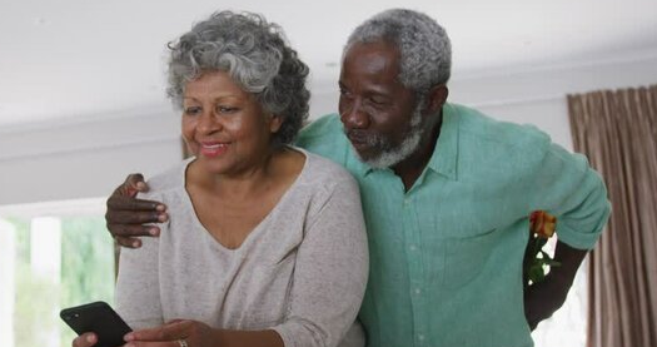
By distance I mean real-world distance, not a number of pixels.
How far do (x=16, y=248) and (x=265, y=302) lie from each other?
7790 mm

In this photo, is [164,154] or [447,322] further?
[164,154]

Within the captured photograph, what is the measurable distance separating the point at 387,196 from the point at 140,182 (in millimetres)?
488

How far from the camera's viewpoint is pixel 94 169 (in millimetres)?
7918

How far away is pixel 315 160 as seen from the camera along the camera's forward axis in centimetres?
156

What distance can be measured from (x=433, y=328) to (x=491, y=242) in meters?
0.22

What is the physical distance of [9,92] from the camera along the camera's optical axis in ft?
22.1

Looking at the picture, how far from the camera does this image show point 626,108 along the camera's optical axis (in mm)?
6712

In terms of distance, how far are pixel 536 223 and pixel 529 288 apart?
0.78 ft

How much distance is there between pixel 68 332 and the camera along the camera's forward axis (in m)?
7.97

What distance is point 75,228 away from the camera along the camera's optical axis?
8.38m

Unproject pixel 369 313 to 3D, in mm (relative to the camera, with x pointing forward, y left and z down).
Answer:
(1681, -82, 280)

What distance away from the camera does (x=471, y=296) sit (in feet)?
5.66

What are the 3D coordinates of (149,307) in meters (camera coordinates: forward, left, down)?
(1.48, 0.32, 0.24)

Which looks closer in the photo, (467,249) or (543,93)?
(467,249)

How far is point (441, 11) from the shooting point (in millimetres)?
5375

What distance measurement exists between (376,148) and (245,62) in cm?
32

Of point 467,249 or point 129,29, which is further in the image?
point 129,29

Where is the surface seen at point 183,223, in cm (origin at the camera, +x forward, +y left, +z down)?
(152, 26, 9)

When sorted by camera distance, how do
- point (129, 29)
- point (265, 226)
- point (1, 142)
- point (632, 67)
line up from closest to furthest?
point (265, 226) → point (129, 29) → point (632, 67) → point (1, 142)

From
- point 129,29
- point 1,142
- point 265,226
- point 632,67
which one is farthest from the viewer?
point 1,142

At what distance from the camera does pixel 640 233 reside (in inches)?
259

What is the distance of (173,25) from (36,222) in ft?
13.1
